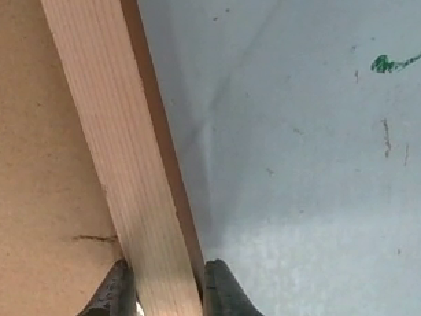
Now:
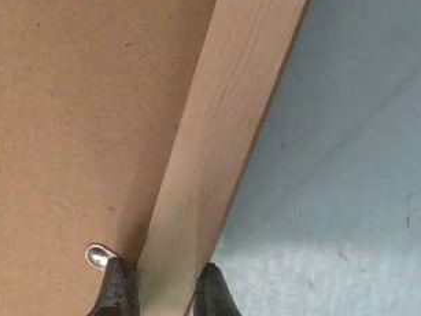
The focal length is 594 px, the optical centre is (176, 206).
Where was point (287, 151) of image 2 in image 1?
[223, 25]
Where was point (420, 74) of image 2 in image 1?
out of view
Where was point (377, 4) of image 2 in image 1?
out of view
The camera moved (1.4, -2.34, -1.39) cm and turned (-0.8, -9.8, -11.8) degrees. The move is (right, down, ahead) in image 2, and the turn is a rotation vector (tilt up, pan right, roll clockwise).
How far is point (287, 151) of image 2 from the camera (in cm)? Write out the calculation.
Match in image 1: (223, 25)
Lens distortion: small
Without the rotation = (223, 25) rotated by (0.8, 9.8, 11.8) degrees = (366, 34)
Disparity in y = 34 - 151 = -117 px
Pixels from centre = 34 - 206 = -172 px
Depth = (focal length * move down - pixels from centre * move ahead) / disparity = (594 * (-2.34) - (-172) * (-1.39)) / (-117) = (-1389.96 - 239.08) / (-117) = -1629.04 / (-117) = 13.9 cm
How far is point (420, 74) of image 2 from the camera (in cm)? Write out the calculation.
Match in image 1: out of view, so can't triangulate
Estimated depth ≈ 12.2 cm
